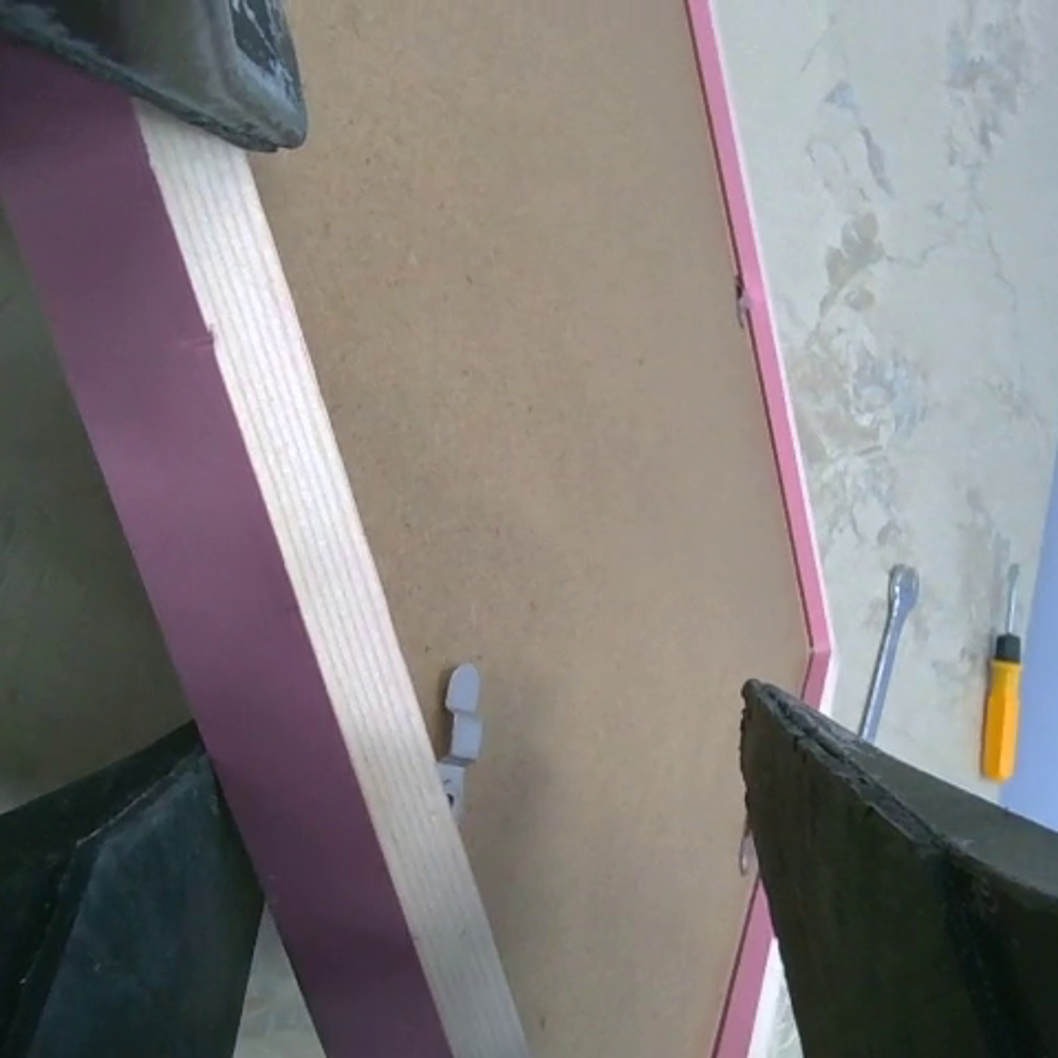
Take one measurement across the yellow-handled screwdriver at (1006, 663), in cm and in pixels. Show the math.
Physical size ≈ 13.4 cm
Edges: (996, 778), (1015, 565)
Size in the image = √((1015 - 996)² + (778 - 565)²) = 214 px
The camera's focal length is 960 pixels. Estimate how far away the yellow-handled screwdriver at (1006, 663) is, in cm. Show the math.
Depth = focal length · physical size / size in the image = 960 · 13.4 / 214 = 60.1 cm
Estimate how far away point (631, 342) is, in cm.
25.6
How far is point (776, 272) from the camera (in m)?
0.423
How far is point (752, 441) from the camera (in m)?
0.363
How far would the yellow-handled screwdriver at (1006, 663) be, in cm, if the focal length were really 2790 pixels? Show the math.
Depth = focal length · physical size / size in the image = 2790 · 13.4 / 214 = 174.7 cm
